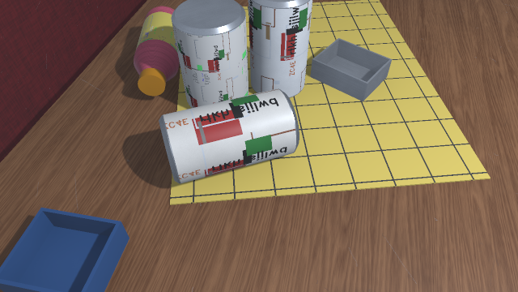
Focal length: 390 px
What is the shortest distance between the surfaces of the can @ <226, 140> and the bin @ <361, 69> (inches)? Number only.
3.7
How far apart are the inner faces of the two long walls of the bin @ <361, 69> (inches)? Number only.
2.2
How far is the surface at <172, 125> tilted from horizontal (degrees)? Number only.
6
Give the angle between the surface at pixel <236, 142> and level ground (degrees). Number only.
58
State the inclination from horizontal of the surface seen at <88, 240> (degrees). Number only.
0
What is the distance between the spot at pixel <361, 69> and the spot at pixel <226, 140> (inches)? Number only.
9.5
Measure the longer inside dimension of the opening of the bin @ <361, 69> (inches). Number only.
2.8
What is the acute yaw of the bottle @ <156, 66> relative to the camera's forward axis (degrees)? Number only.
2
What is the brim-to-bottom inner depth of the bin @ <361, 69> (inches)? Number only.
1.0
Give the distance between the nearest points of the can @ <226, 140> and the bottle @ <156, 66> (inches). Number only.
2.9
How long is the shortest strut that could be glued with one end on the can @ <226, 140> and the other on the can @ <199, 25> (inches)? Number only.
1.1
